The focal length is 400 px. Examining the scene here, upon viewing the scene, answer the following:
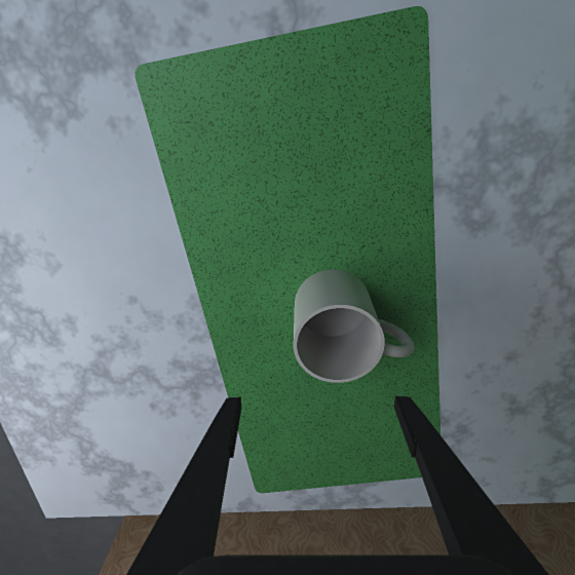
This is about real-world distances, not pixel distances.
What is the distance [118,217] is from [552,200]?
0.396 m

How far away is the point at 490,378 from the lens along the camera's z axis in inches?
17.00

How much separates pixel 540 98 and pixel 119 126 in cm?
35.0

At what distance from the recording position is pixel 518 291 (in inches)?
15.35

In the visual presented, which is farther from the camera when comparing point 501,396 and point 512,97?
point 501,396

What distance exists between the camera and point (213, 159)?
34.8 cm

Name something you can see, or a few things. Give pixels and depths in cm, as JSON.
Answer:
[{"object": "mug", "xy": [341, 331], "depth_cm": 40.8}]

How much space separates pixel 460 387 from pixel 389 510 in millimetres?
435

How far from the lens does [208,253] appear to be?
1.256 ft

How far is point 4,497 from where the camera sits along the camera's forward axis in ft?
4.990

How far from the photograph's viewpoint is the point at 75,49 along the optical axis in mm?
318

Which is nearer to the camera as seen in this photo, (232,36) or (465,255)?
(232,36)

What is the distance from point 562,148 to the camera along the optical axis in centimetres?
33.6

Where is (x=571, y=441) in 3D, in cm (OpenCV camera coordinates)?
(33.2, 17.9, 46.4)

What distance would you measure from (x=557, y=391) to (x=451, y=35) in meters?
0.376

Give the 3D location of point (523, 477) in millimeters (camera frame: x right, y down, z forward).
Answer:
(291, 235, 489)

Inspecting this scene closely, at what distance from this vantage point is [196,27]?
309mm

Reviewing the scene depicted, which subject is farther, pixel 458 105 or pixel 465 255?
pixel 465 255
